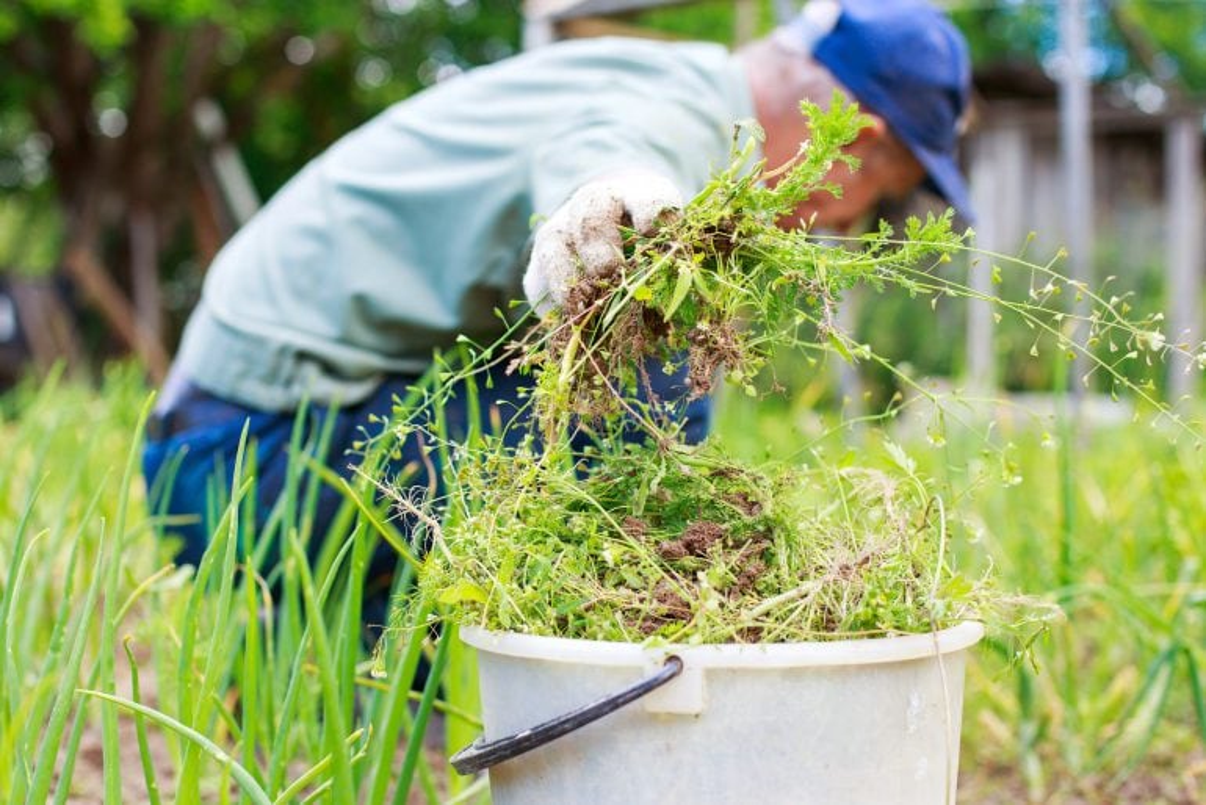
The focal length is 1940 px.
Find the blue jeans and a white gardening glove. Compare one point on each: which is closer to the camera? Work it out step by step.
Blue jeans: at (218, 433), depth ≈ 195.4 cm
White gardening glove: at (594, 232), depth ≈ 116.5 cm
Comparison: 116.5 < 195.4
Closer: white gardening glove
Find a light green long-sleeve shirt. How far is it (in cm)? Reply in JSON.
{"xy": [445, 213], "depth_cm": 181.2}
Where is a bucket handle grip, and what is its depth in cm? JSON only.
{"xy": [559, 724], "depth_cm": 107.4}
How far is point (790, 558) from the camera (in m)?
1.174
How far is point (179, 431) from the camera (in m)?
2.006
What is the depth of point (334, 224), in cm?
188.1
